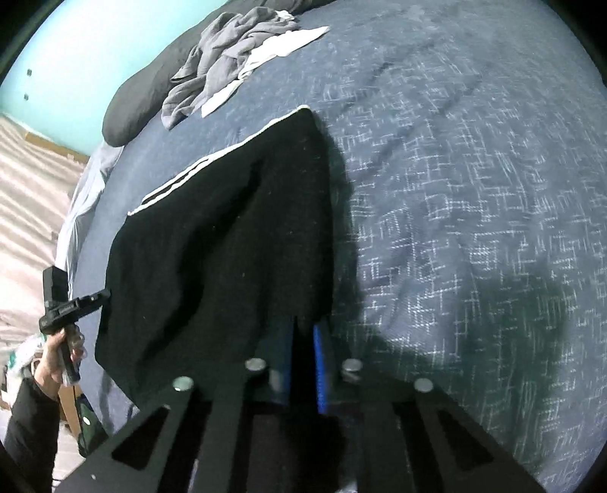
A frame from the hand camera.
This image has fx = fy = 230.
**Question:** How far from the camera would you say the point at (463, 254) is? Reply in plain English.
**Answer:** The camera is 106 millimetres from the point at (463, 254).

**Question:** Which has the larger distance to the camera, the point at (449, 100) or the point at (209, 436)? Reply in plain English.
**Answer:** Probably the point at (449, 100).

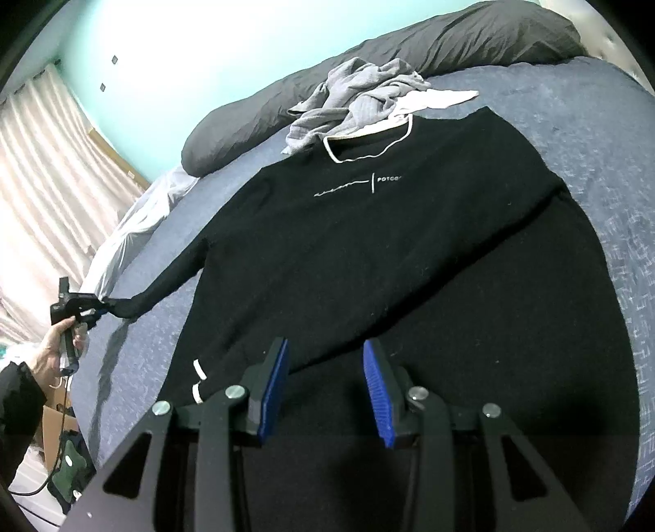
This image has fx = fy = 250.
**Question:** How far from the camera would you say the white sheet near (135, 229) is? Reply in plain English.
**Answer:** The camera is 915 millimetres from the white sheet near (135, 229).

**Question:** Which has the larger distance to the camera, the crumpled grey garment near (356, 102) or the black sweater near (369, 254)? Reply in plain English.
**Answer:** Probably the crumpled grey garment.

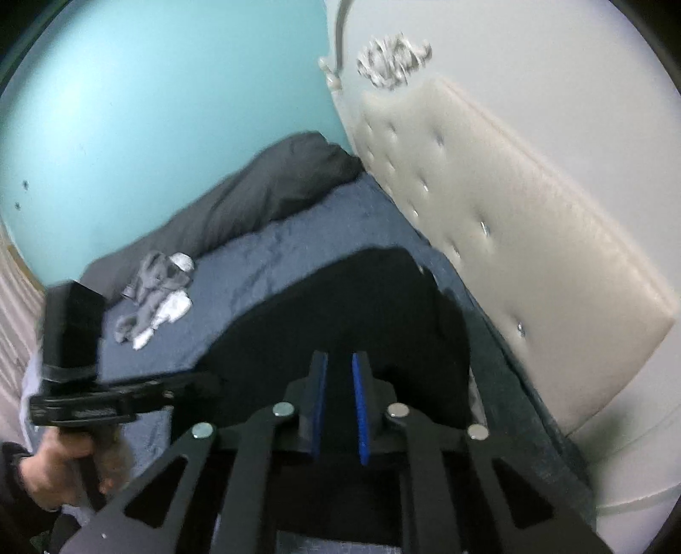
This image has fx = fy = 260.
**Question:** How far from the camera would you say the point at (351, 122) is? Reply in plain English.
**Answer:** The camera is 915 millimetres from the point at (351, 122).

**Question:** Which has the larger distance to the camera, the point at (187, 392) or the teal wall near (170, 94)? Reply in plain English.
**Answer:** Probably the teal wall near (170, 94).

